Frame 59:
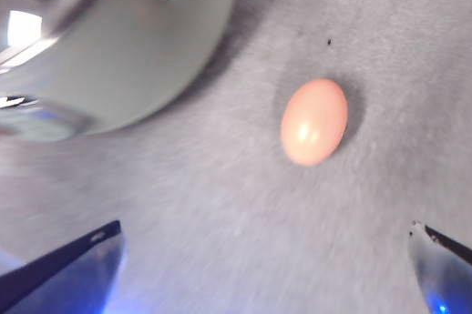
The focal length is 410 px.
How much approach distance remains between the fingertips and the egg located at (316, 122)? Looking down the gripper's axis, the fingertips are behind the egg located at (316, 122) by 14.2 centimetres.
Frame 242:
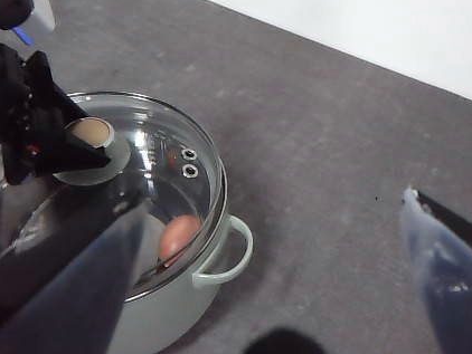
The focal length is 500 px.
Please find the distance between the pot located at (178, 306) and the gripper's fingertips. Straight-line range from the fingertips to the pot located at (178, 306): 37.1 centimetres.
